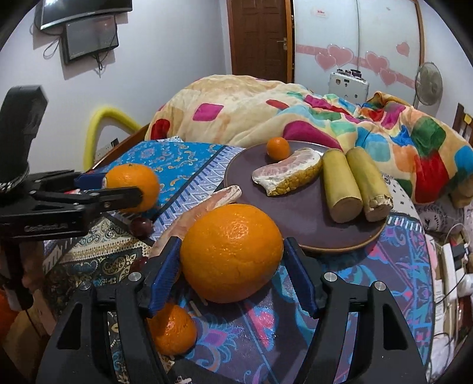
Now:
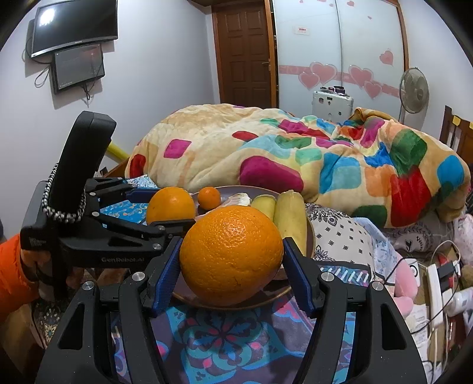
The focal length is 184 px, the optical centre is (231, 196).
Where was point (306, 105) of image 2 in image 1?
[321, 85]
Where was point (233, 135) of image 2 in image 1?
[267, 102]
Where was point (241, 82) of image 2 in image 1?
[254, 59]
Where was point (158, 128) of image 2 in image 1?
[183, 93]
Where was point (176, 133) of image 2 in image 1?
[204, 98]
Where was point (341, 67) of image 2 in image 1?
[357, 52]
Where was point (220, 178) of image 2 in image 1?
[262, 139]
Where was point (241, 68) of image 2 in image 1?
[255, 45]
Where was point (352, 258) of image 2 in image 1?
[408, 212]
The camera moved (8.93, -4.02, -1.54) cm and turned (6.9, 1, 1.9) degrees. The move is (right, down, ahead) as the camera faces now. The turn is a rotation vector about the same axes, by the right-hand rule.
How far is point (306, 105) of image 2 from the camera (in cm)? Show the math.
Same point in image 1: (321, 85)
Lens distortion: too large to triangulate
Depth by eye: about 164.4 cm
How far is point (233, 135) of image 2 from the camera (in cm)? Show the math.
Same point in image 1: (267, 102)
Lens distortion: too large to triangulate
Depth by eye: about 57.3 cm
